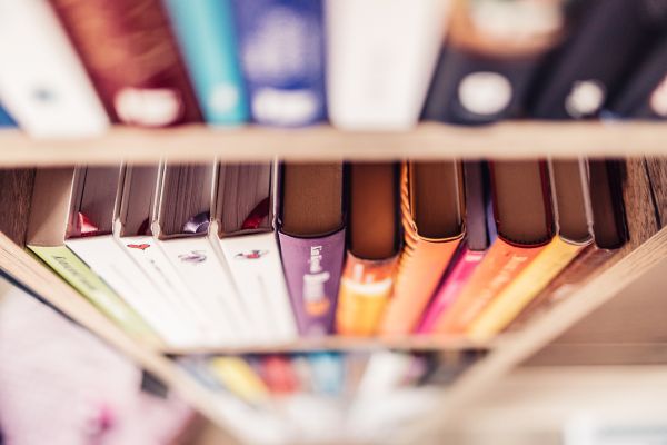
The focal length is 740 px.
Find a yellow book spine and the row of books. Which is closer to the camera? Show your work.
Yellow book spine: at (523, 289), depth ≈ 57.9 cm
Row of books: at (329, 244), depth ≈ 50.7 cm
Comparison: 50.7 < 57.9
Closer: row of books
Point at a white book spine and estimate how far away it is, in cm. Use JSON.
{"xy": [132, 287], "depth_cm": 56.9}
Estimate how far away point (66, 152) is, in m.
0.39
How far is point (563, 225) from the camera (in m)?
0.51
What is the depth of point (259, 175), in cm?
49.2
